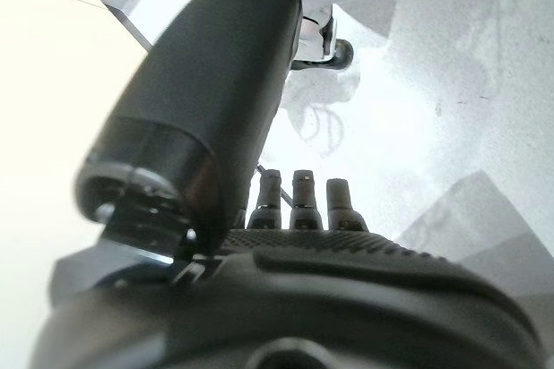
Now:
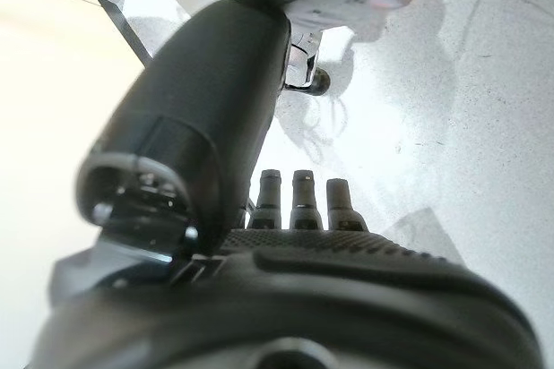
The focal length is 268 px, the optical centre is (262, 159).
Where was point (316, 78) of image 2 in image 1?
[340, 49]
